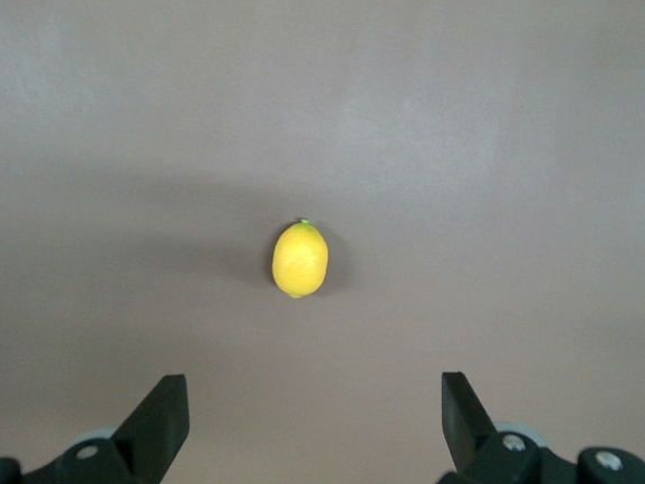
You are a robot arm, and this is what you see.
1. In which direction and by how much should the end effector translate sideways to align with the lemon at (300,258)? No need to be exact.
It's 4 centimeters to the left.
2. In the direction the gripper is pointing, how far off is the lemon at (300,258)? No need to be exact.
Roughly 32 centimeters.
